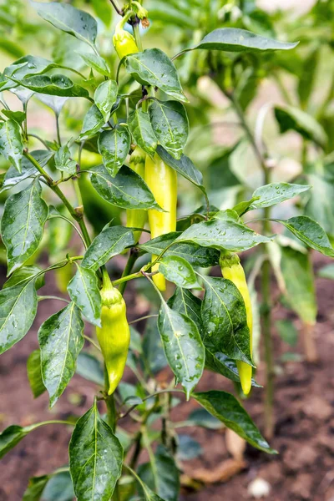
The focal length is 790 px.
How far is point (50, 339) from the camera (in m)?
0.673
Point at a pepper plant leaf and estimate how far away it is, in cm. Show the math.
Location: (240, 42)
Opposite edges: (182, 51), (297, 44)
Span in the image = √((297 − 182)² + (51 − 44)²) = 115 px
Physical span ≈ 10.2 cm
Distance = focal length × physical span ÷ span in the image = 790 × 10.2 ÷ 115 = 70.1 cm
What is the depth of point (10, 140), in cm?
65.4
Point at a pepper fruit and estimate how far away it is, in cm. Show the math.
Location: (241, 285)
Opposite edges: (233, 254), (248, 392)
Span in the image = √((248 − 233)² + (392 − 254)²) = 139 px
Physical span ≈ 12.2 cm
Distance = focal length × physical span ÷ span in the image = 790 × 12.2 ÷ 139 = 69.3 cm
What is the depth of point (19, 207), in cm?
69.2
